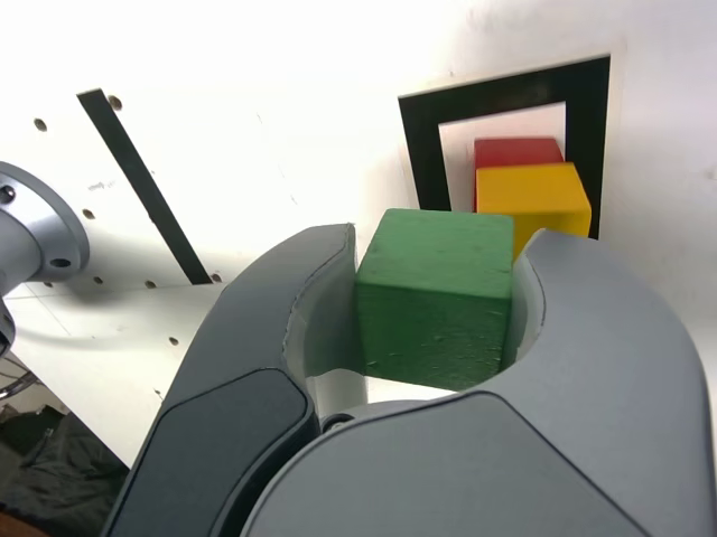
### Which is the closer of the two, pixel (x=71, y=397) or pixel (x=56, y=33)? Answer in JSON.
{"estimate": "pixel (x=56, y=33)"}

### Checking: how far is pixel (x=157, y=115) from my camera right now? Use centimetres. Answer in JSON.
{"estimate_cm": 26.0}

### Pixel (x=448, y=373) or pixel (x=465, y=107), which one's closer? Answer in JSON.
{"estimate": "pixel (x=448, y=373)"}

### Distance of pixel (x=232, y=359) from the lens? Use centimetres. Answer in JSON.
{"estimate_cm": 7.7}

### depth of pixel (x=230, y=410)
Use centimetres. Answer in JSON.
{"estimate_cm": 6.9}

